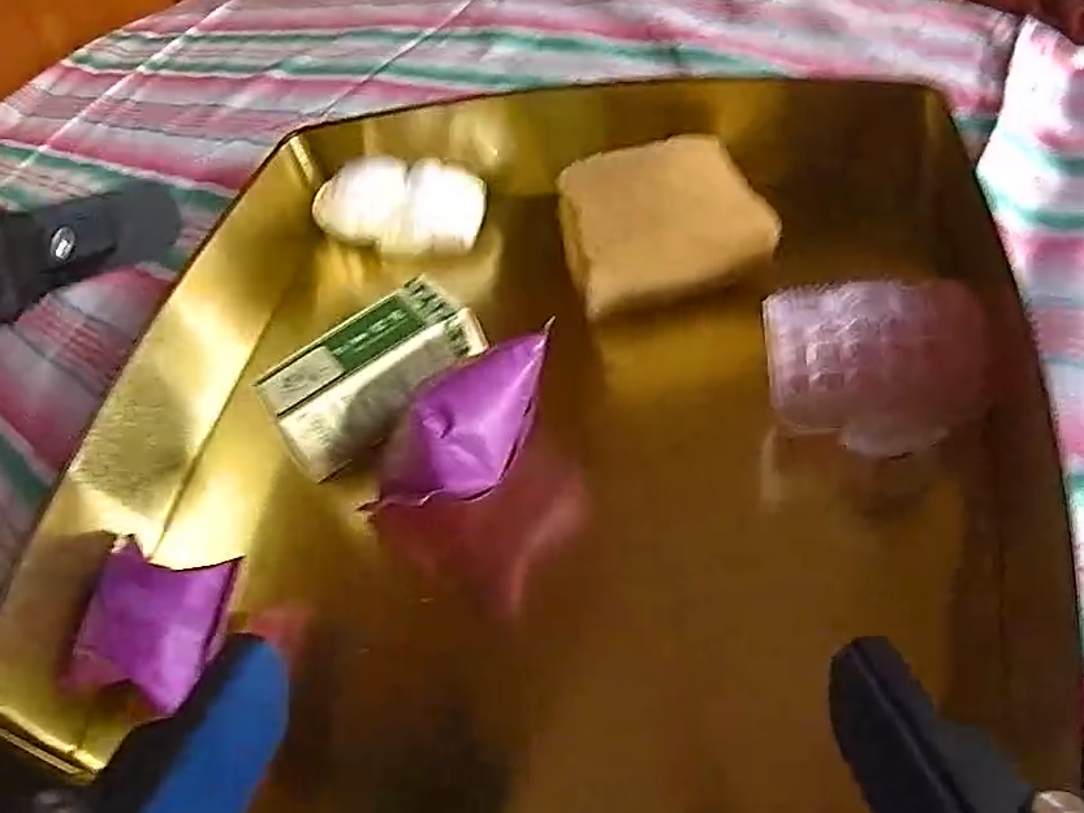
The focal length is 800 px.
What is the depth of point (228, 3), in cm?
65.5
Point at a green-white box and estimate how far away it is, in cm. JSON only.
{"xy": [367, 375], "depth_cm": 24.5}
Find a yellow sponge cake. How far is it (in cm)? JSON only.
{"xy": [664, 225], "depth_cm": 25.7}
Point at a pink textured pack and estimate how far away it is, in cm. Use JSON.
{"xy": [872, 340], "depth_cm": 20.9}
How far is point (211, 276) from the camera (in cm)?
28.5
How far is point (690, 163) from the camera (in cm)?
26.9
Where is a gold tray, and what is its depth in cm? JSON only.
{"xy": [690, 618], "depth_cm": 20.8}
